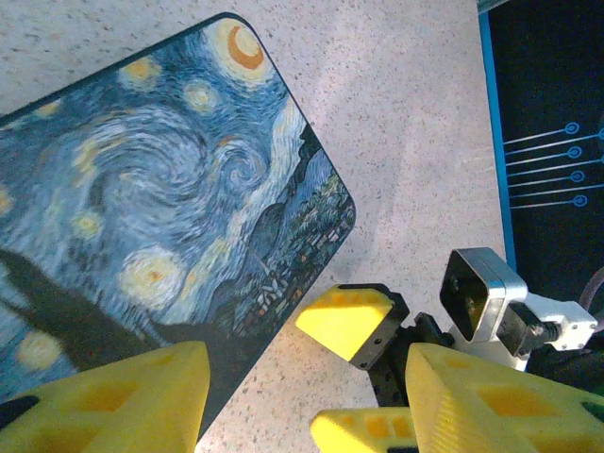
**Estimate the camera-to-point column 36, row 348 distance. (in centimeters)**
11.1

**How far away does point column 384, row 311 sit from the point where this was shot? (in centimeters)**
24.6

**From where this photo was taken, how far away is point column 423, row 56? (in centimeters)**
44.3

